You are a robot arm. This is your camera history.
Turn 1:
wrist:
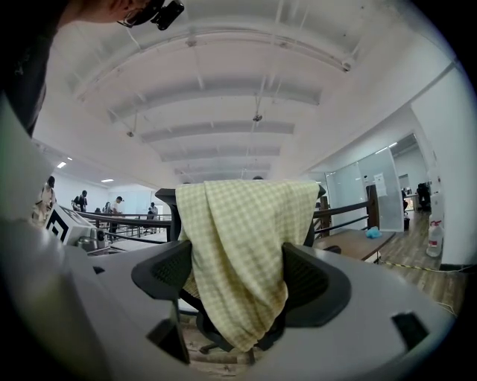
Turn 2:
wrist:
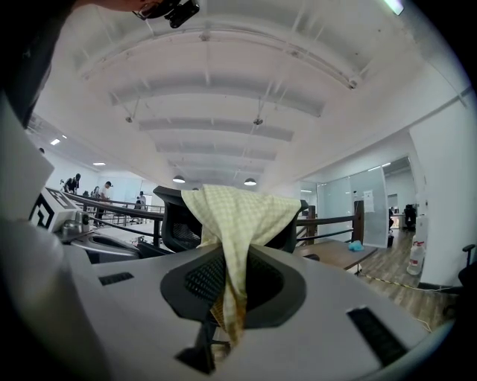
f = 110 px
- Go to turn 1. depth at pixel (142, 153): 11 ft
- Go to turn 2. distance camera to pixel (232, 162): 17 ft
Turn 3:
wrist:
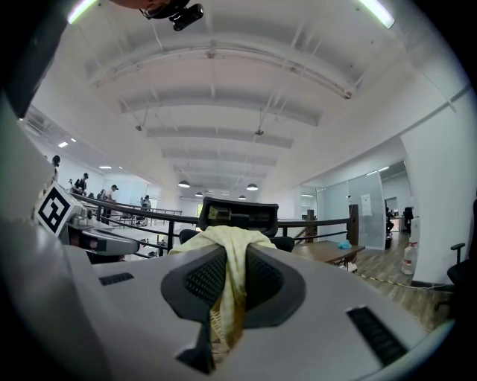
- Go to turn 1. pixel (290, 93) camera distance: 7 ft
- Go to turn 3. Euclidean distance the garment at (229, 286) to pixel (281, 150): 15 ft
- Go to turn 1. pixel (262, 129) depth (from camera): 11 ft
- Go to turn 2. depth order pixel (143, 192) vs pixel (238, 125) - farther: pixel (143, 192)
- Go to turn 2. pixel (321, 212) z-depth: 13 ft
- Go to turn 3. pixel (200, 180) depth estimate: 20 ft
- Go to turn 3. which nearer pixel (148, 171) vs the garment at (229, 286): the garment at (229, 286)
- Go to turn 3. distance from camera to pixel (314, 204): 14 ft
